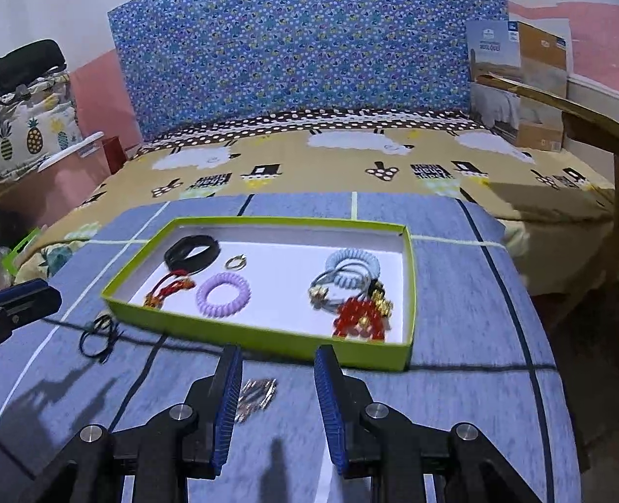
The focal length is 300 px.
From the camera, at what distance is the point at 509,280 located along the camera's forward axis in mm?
263

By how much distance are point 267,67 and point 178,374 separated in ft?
4.500

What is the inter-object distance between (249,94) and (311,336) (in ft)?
4.486

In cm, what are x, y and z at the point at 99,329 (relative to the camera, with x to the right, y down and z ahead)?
(-21.1, 7.6, 24.6)

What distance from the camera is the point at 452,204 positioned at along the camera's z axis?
0.395 m

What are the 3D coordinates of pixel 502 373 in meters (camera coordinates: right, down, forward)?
(0.151, 0.087, 0.183)

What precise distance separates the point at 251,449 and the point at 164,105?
5.182ft

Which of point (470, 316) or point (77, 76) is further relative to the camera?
point (77, 76)

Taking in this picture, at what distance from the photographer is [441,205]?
0.394 metres

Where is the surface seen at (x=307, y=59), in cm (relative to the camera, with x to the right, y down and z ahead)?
(1.6, -87.1, 116.9)

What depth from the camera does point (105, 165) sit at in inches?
42.68

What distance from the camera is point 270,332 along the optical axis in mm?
200

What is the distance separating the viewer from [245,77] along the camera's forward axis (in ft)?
4.007

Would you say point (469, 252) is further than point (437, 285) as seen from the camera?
Yes

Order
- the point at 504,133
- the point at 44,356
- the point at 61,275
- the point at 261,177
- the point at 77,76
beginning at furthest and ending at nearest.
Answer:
the point at 77,76 → the point at 504,133 → the point at 261,177 → the point at 61,275 → the point at 44,356

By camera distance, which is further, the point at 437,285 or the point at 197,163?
the point at 197,163

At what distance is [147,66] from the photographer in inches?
45.07

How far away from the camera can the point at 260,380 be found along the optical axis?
0.199 metres

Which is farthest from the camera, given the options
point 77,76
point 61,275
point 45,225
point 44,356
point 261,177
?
point 77,76

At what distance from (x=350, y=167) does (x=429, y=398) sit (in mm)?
639

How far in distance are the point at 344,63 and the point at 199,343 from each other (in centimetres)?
135.2

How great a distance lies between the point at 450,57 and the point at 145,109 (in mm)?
1524

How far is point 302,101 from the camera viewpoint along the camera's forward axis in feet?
4.236
